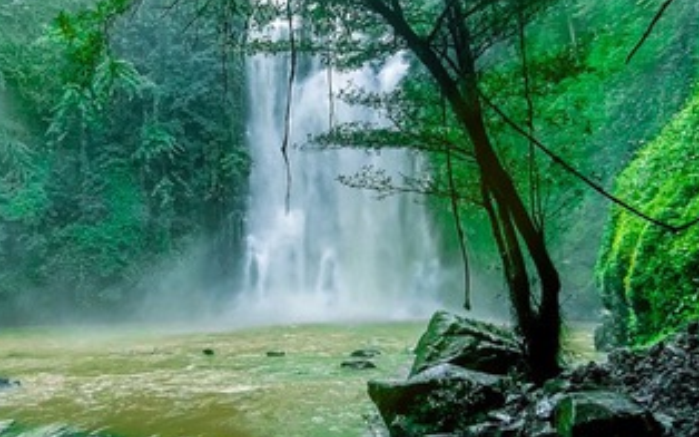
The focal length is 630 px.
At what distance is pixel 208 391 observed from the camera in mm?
7890

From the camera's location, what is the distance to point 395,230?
22350 mm

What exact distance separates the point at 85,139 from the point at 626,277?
60.8ft

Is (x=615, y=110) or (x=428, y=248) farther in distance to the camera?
(x=428, y=248)

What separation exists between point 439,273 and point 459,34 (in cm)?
1736

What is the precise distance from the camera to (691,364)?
4.66 metres

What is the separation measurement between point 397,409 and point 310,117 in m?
17.6

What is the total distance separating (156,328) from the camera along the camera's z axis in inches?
711

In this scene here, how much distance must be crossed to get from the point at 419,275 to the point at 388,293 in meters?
1.17

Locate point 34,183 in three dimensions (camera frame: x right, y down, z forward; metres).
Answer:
(-10.97, -1.14, 20.30)

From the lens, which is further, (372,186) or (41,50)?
(41,50)

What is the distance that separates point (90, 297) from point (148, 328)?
12.6 ft

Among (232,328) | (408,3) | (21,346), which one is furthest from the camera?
(232,328)

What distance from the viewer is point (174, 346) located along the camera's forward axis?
12991mm

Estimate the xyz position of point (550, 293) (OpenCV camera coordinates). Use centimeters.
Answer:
(147, 55, 532)

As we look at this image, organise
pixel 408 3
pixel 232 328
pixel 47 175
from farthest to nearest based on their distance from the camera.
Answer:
1. pixel 47 175
2. pixel 232 328
3. pixel 408 3

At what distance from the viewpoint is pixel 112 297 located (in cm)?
2103

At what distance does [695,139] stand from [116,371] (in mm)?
8614

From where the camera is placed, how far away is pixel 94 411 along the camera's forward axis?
6.84m

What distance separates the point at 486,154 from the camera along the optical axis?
16.0 feet

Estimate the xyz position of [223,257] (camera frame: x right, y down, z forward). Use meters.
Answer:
(-4.71, 1.45, 23.08)

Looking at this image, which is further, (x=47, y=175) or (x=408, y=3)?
(x=47, y=175)

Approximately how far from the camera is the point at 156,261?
865 inches
